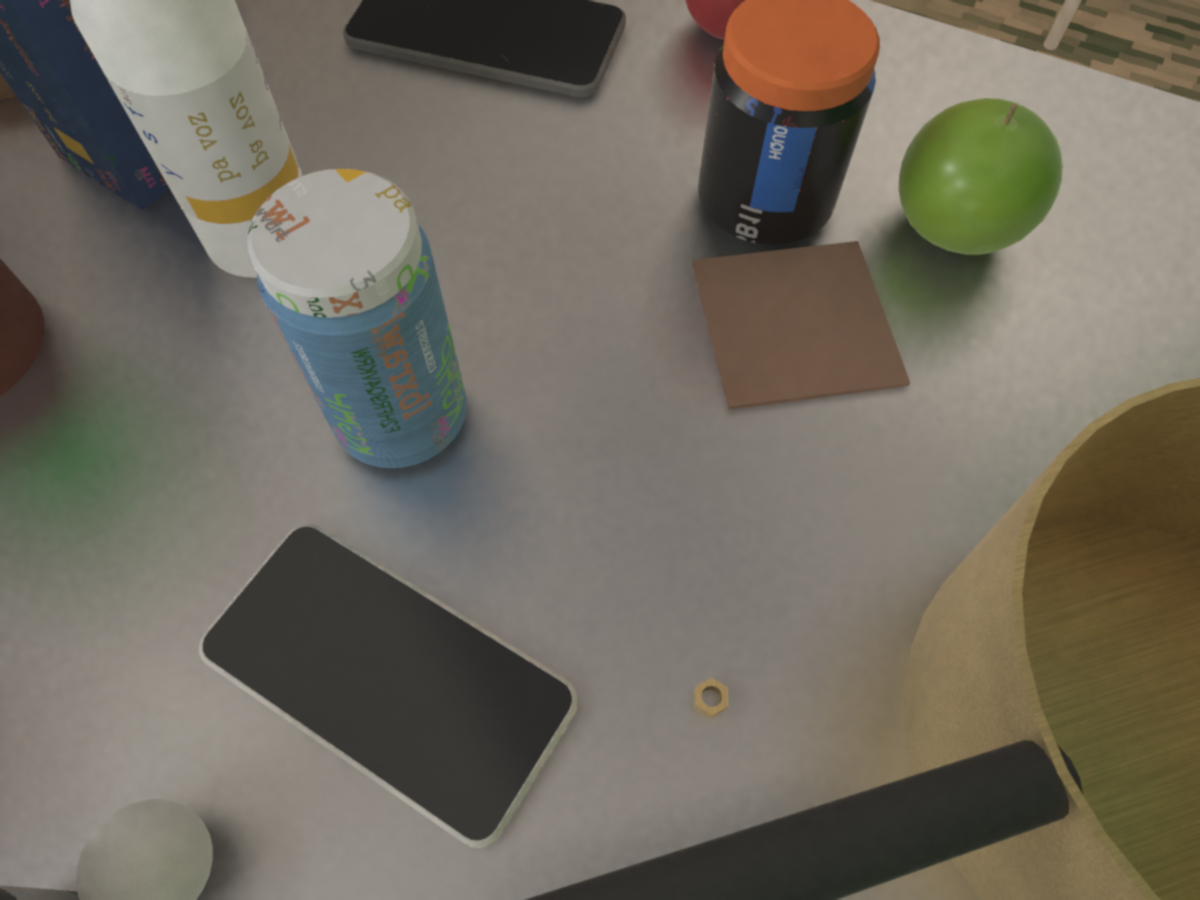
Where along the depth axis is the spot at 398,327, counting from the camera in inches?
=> 12.9 in
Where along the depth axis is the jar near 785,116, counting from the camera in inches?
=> 15.8 in
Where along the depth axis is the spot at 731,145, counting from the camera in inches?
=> 16.8 in
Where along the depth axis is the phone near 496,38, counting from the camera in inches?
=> 21.3 in
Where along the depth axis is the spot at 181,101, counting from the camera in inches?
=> 14.5 in
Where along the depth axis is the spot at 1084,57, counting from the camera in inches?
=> 75.4 in
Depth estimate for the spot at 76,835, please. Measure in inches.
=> 13.5 in
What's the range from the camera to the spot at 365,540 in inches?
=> 15.7 in
